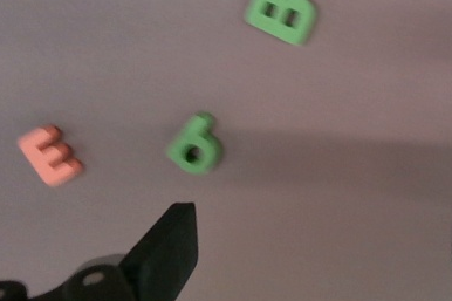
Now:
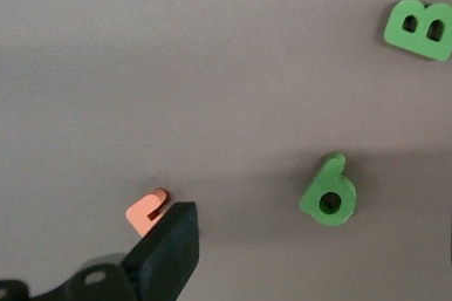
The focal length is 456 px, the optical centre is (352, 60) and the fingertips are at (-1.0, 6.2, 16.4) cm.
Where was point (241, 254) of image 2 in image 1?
[118, 190]
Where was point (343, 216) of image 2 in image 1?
[205, 167]
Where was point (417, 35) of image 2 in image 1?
[275, 20]
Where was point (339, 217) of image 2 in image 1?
[202, 168]
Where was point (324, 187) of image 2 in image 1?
[189, 140]
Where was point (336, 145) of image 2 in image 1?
[203, 106]
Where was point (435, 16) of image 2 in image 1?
[291, 6]
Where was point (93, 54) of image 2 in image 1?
[1, 3]
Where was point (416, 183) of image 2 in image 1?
[270, 148]
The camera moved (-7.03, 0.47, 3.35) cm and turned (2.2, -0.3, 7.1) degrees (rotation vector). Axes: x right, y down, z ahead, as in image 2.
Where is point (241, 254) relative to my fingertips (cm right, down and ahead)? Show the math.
Match in image 1: (118, 190)
Lens distortion: small
Corrected for the turn = (118, 190) rotated by (-2.2, 0.3, -7.1) degrees = (137, 237)
Parallax in x = 137 − 241 = -104 px
Pixels from centre = 137 − 352 = -215 px
Depth = (focal length × move right − pixels from centre × move ahead) / parallax = (456 × (-7.03) − (-215) × 3.35) / (-104) = (-3205.68 − (-720.25)) / (-104) = -2485.43 / (-104) = 23.9 cm
Right of the camera ≈ -5.9 cm
Down from the camera ≈ 10.3 cm
Offset = (right, down, depth) − fingertips = (-5.9, 10.3, 23.9) − (-1.0, 6.2, 16.4) = (-4.9, 4.1, 7.5) cm
Between the fingers? no
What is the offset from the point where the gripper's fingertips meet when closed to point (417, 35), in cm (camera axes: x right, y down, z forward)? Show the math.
Match in image 1: (275, 20)
Lens distortion: small
Corrected for the turn = (275, 20) rotated by (-2.2, 0.3, -7.1) degrees = (274, 47)
Parallax in x = 274 − 417 = -143 px
Pixels from centre = 274 − 352 = -78 px
Depth = (focal length × move right − pixels from centre × move ahead) / parallax = (456 × (-7.03) − (-78) × 3.35) / (-143) = (-3205.68 − (-261.3)) / (-143) = -2944.38 / (-143) = 20.6 cm
Right of the camera = (x − centre x) × depth / focal length = (417 − 352) × 20.6 / 456 = 2.9 cm
Down from the camera = (y − centre y) × depth / focal length = (35 − 60) × 20.6 / 456 = -1.1 cm
Offset = (right, down, depth) − fingertips = (2.9, -1.1, 20.6) − (-1.0, 6.2, 16.4) = (3.9, -7.3, 4.2) cm
Between the fingers? no
